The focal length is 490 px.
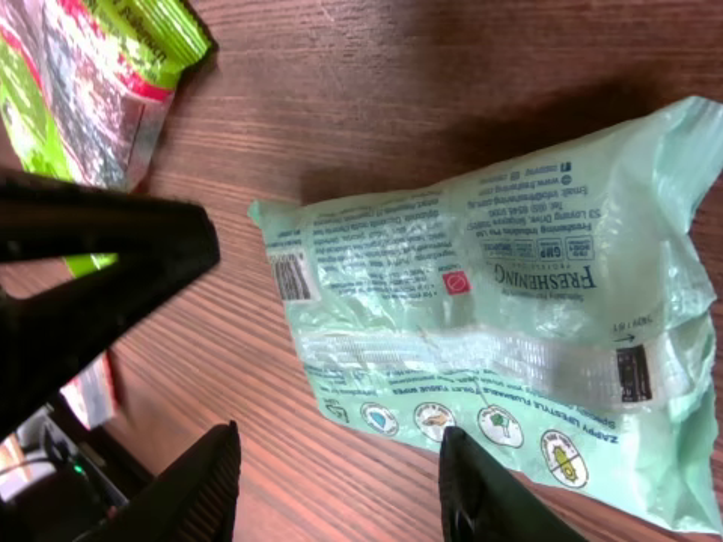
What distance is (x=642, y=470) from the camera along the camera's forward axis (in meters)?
0.096

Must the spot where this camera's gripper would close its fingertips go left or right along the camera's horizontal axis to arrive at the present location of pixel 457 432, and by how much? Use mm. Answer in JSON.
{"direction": "right", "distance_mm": 22}

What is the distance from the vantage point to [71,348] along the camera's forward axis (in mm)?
120

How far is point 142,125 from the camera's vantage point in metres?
0.195

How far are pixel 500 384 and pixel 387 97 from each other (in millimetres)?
80

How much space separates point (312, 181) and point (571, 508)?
12.7 centimetres

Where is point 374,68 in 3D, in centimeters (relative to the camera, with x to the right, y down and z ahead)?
(0.3, -5.5, 13.3)

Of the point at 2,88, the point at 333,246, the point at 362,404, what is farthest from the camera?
the point at 2,88

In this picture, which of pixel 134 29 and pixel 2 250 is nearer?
pixel 2 250

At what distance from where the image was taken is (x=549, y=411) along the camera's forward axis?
10.7 cm

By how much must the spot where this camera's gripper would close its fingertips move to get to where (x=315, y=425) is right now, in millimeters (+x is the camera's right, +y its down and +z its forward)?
(-16, 33, 120)

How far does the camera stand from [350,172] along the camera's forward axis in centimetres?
15.2

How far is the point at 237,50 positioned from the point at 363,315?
4.08 inches

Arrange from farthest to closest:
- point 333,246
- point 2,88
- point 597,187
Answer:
point 2,88 > point 333,246 > point 597,187

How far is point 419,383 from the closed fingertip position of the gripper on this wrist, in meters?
0.039

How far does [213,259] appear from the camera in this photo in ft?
0.438

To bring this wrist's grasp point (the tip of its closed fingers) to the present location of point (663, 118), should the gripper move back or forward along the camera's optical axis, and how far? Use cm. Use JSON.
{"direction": "back", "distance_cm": 1.7}

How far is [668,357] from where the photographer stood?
85 mm

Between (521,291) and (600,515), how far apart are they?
85 millimetres

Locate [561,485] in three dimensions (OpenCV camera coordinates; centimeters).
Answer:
(4.6, 4.9, 11.4)

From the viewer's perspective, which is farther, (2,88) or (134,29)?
(2,88)

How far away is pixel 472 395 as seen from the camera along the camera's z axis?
121 mm

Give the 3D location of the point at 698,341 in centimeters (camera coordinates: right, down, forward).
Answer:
(5.7, 1.2, 8.5)

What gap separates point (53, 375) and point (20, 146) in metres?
0.245

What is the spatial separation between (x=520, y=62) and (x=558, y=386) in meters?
0.070

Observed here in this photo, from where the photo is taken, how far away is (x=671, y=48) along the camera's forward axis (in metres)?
0.093
